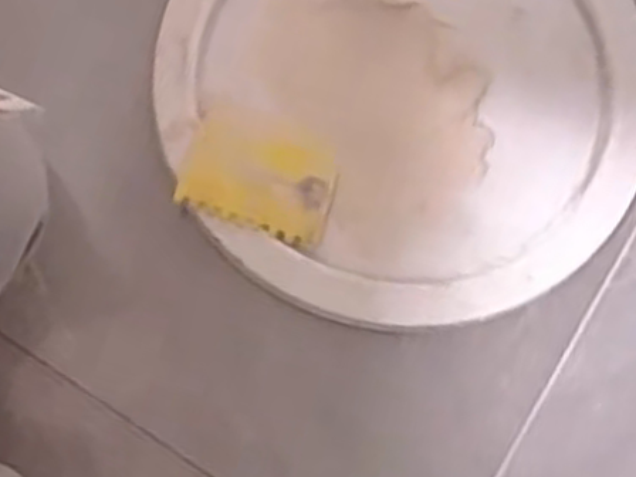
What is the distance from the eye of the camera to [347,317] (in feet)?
1.969

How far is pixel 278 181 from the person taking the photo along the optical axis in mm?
609

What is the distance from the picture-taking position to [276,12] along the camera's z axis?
63.8 cm

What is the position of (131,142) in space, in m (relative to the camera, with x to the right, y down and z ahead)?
(-0.116, -0.059, 0.619)

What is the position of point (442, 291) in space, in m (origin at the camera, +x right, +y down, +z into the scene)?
(0.072, 0.030, 0.601)

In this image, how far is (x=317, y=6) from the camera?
64.1 cm

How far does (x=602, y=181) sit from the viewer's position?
24.42 inches

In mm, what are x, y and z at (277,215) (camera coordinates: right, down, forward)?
(-25, -14, 604)

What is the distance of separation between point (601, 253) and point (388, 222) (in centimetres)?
12.7

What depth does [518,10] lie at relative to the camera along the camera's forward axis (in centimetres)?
64.0

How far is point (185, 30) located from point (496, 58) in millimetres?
196

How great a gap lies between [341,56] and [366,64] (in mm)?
17

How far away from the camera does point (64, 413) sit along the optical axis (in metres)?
0.590

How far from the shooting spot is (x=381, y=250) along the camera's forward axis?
0.604 metres

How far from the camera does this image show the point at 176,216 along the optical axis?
2.001ft

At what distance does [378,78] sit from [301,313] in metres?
0.152

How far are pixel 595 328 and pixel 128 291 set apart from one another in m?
0.285
